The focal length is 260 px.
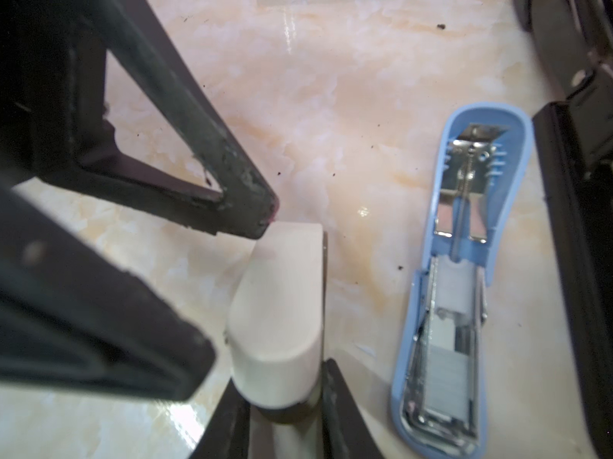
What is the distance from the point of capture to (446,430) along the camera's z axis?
80mm

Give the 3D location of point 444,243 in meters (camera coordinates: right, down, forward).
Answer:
(0.051, 0.005, 0.102)

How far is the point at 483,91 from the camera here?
16.3cm

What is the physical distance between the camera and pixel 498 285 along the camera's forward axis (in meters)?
0.111

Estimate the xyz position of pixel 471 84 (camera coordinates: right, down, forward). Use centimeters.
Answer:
(9.9, -8.3, 16.6)

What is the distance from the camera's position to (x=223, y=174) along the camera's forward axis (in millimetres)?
64

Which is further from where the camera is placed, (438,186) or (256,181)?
(438,186)

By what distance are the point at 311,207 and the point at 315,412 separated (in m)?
0.084

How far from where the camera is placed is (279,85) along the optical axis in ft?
0.612

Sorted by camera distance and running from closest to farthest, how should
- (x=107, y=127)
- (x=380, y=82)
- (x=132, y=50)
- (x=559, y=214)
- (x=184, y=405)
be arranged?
(x=132, y=50), (x=107, y=127), (x=184, y=405), (x=559, y=214), (x=380, y=82)

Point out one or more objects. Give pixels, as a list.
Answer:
- white stapler (275, 310)

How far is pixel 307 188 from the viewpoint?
142mm

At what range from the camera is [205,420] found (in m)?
0.096

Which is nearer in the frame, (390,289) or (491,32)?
(390,289)

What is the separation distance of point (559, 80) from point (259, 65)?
0.180m

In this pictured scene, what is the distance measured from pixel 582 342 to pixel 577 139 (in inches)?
3.25

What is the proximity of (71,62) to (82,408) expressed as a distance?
123 millimetres

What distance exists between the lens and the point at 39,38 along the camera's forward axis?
55 millimetres
